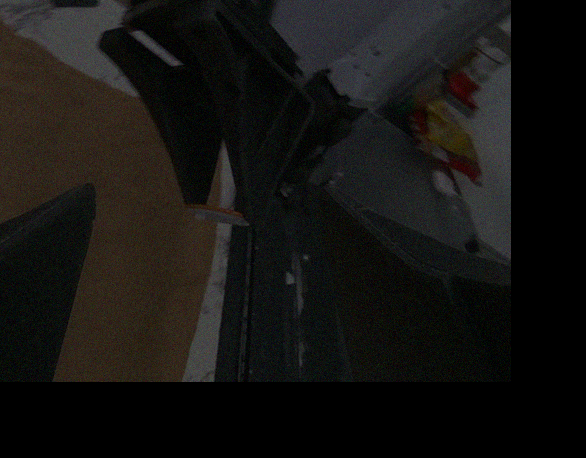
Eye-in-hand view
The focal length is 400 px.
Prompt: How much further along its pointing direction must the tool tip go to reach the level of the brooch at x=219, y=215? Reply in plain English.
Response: The remaining forward travel before the fingers are even with the brooch at x=219, y=215 is 35 millimetres.

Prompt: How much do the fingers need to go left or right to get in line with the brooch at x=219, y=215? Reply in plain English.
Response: The left/right gap between the gripper fingers and the brooch at x=219, y=215 measures 5 millimetres to the right.

